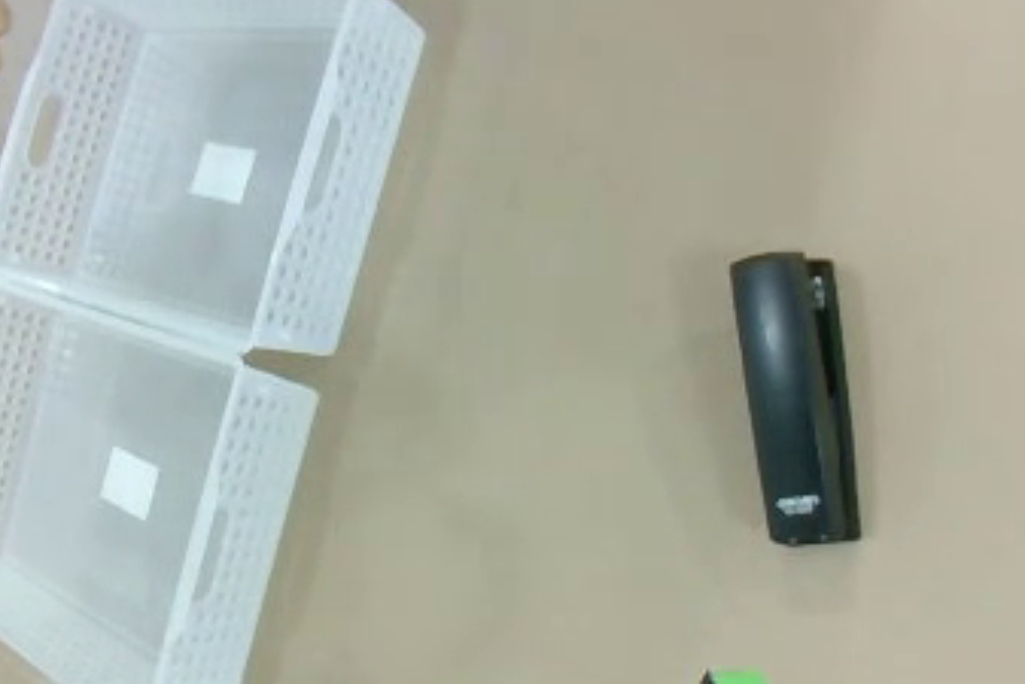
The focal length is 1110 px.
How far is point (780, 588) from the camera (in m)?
0.441
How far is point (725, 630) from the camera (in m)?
0.454
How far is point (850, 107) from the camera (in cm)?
44.9
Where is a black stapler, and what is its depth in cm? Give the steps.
Pixel: (786, 290)
Opposite edges: (780, 252), (813, 542)
Size in pixels = √((813 − 780)² + (542 − 252)²) = 292 px
True size ≈ 11.4 cm
Distance = focal length × true size / size in pixels = 1110 × 11.4 / 292 = 43.3 cm
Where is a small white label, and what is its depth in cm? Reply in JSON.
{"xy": [129, 481], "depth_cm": 70.1}
